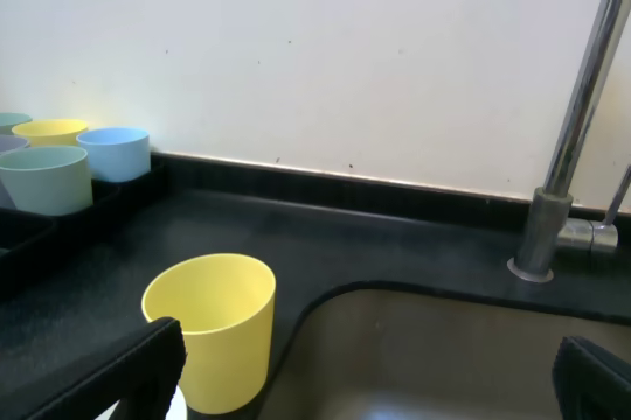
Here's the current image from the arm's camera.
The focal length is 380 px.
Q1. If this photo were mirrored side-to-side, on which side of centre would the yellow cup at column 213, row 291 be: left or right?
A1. right

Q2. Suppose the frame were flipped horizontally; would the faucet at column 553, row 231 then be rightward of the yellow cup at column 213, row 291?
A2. no

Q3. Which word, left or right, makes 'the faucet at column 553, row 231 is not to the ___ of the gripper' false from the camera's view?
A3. right

